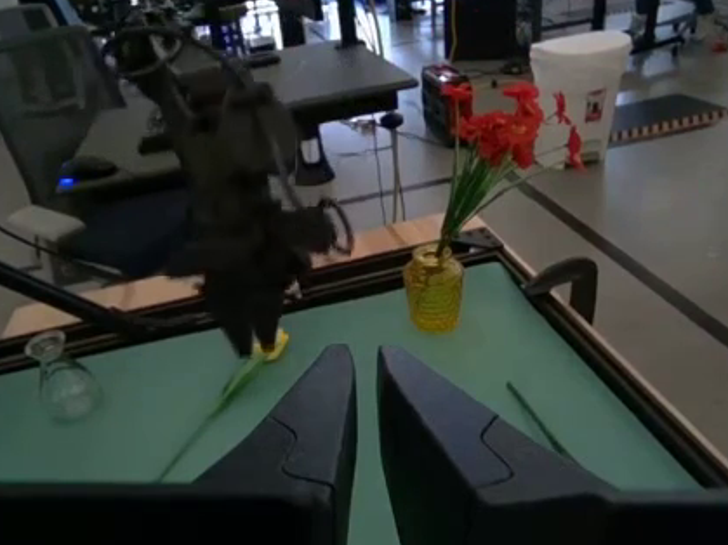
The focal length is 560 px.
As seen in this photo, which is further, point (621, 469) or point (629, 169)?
point (629, 169)

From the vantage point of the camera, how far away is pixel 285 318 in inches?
29.78

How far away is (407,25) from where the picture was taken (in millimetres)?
5311

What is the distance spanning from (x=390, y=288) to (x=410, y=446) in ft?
2.316

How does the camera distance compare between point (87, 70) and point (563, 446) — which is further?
point (87, 70)

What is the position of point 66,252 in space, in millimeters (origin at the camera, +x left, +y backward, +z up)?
(812, -1474, 55)

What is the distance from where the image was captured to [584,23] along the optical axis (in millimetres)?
4868

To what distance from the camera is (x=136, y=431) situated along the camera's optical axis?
0.602 m

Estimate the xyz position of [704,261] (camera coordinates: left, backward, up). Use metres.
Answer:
(-1.318, -2.306, 0.044)

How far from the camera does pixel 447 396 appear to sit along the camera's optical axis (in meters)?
0.084

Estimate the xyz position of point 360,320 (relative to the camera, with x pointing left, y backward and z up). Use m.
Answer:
(0.006, -0.738, -0.062)

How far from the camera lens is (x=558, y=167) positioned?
3.141 metres

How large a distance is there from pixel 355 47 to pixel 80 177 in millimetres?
807

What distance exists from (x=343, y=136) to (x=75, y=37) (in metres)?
2.343

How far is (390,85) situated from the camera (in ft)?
3.881

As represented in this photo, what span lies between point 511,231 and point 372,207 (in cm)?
73.1

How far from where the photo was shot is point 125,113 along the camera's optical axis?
147.2 centimetres

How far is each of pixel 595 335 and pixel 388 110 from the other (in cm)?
72.5

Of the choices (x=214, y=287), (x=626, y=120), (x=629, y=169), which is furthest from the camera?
(x=626, y=120)

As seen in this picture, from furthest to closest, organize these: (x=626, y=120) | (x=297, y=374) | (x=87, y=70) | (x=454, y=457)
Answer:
(x=626, y=120) > (x=87, y=70) > (x=297, y=374) > (x=454, y=457)

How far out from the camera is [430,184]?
10.317 ft

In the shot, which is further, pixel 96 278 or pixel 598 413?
pixel 96 278

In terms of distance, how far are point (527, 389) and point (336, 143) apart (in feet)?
11.045
